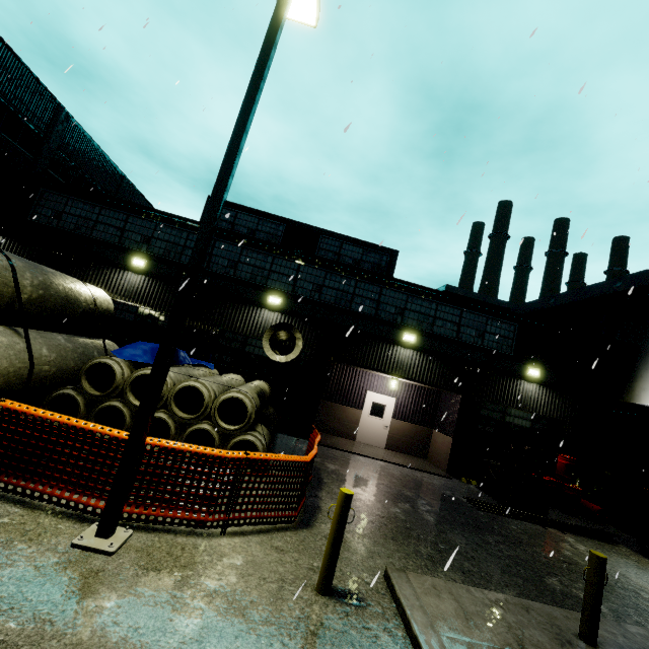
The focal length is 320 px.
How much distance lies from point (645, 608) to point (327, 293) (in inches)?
491

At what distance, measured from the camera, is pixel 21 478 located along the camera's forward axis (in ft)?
15.1

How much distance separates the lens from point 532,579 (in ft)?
21.2

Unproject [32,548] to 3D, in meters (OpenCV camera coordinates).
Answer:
(-3.44, 2.64, 3.83)

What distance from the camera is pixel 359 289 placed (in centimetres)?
1476

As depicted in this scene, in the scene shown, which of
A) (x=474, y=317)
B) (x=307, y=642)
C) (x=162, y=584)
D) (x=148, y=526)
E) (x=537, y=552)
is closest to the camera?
(x=307, y=642)

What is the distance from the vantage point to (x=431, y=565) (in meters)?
5.93

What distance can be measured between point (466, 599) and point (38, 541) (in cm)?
591

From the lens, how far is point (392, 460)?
1357 centimetres

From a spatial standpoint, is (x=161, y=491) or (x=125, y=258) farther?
(x=125, y=258)

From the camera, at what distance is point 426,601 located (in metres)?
4.57

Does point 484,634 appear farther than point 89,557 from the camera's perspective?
Yes

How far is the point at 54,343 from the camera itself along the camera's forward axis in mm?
8555

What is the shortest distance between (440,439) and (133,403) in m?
12.9

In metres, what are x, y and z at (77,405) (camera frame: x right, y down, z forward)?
(-6.65, 2.17, 8.73)

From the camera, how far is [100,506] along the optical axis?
457cm

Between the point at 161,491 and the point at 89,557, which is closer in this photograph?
the point at 89,557

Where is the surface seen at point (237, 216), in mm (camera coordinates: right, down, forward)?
(-4755, -5923, 17797)

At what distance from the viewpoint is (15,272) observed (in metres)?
7.80

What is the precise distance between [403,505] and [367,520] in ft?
6.69

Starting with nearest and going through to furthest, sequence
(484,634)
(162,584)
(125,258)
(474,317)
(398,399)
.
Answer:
(162,584) < (484,634) < (125,258) < (474,317) < (398,399)

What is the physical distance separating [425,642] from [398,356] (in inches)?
435

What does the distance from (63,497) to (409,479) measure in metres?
10.2
